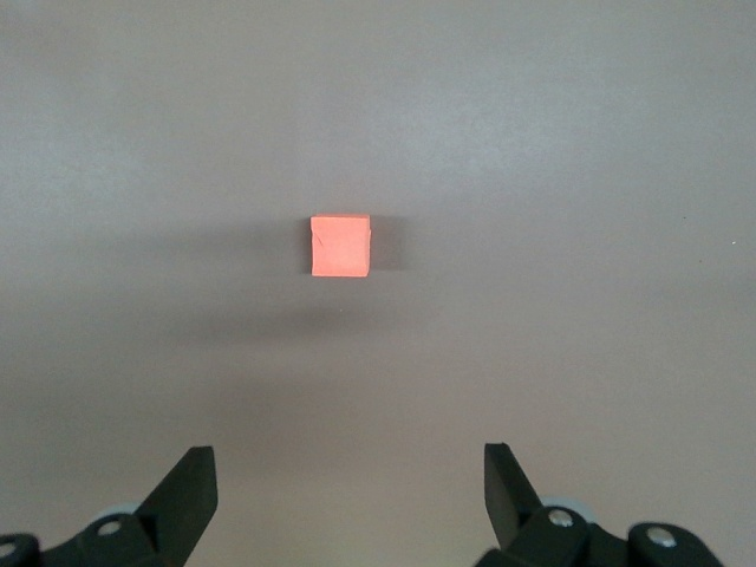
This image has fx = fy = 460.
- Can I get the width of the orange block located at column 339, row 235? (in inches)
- Just about 2.4 in.
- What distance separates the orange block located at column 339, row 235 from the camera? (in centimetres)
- The camera is 49.3 cm from the orange block located at column 339, row 235.
